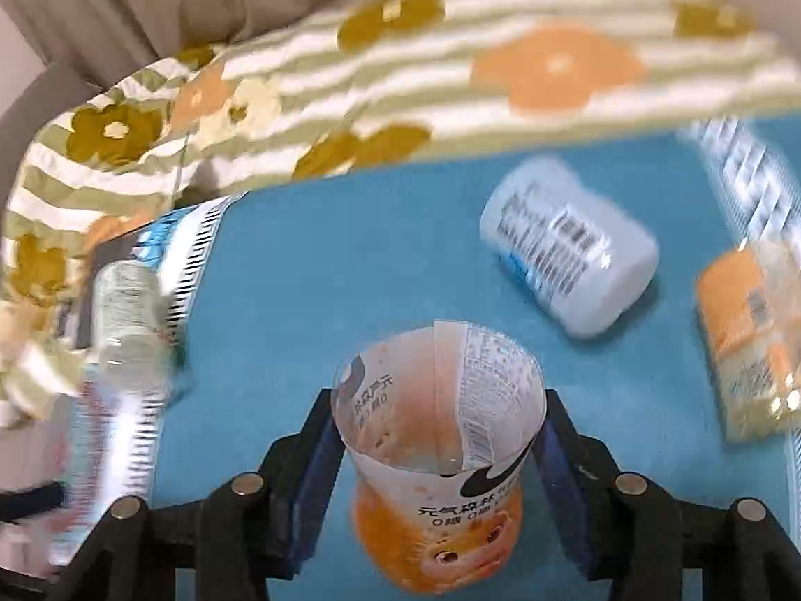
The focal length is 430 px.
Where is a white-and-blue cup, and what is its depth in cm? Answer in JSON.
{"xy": [567, 247], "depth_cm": 18.0}
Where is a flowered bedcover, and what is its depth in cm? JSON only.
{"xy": [434, 61], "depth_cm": 72.2}
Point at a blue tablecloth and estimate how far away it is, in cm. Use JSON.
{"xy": [364, 250], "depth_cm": 28.7}
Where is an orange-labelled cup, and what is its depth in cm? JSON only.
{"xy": [766, 337], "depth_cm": 13.5}
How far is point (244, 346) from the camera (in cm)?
27.4
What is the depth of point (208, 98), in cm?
94.2
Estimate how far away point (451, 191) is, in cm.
29.4
